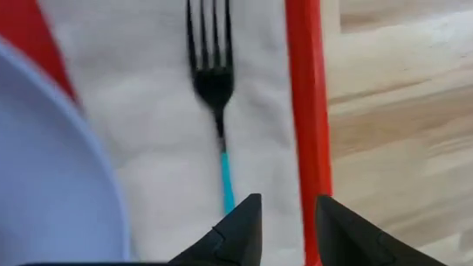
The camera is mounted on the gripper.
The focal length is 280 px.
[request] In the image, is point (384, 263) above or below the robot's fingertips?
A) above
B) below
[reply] B
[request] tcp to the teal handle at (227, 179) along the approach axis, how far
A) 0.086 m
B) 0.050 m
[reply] A
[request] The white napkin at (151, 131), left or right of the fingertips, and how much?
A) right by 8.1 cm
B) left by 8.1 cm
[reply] B
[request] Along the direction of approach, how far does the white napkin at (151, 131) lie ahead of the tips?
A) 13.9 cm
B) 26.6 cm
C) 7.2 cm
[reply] C
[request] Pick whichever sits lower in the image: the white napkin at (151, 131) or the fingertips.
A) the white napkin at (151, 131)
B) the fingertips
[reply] B
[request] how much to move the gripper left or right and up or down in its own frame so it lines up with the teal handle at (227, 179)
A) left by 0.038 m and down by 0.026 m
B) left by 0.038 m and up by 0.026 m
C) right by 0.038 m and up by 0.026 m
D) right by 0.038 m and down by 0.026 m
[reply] A
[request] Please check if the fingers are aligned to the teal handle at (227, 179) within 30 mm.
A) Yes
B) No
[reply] B
